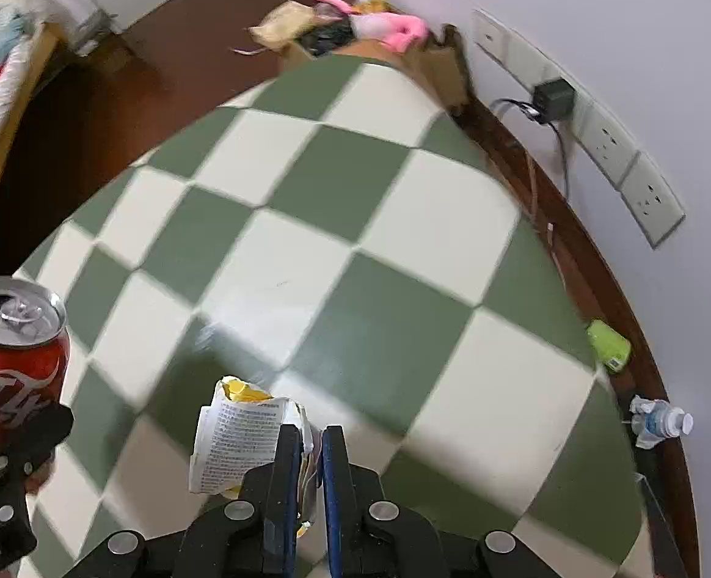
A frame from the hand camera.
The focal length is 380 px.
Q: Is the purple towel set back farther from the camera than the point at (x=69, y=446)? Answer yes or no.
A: The camera can't see the purple towel from here.
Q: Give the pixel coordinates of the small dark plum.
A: I don't see any small dark plum in this image.
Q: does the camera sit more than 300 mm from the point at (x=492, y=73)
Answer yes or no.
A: Yes.
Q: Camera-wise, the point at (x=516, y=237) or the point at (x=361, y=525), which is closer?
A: It's the point at (x=361, y=525).
